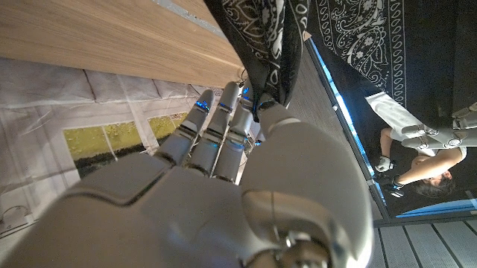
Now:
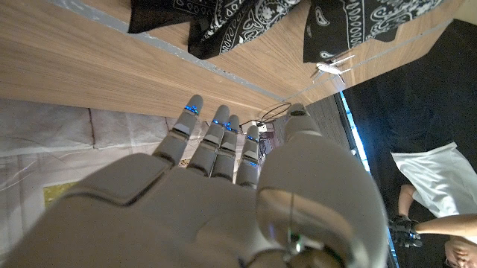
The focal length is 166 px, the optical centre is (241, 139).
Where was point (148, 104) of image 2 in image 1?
[135, 62]
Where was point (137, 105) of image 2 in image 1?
[126, 64]
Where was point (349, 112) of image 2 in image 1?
[325, 68]
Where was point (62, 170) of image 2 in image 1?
[74, 118]
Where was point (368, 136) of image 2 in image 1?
[346, 90]
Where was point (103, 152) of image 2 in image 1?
[104, 106]
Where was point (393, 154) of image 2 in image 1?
[367, 98]
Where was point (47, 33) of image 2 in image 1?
out of view
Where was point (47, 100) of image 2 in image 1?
[48, 60]
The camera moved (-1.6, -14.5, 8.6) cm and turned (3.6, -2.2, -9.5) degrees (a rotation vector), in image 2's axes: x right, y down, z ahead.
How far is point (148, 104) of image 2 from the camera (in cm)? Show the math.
In image 1: (135, 62)
Lens distortion: small, but non-square pixels can throw off triangulation
Estimated depth ≈ 44.2 cm
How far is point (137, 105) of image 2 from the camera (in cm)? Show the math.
In image 1: (126, 64)
Lens distortion: small, but non-square pixels can throw off triangulation
Estimated depth ≈ 43.1 cm
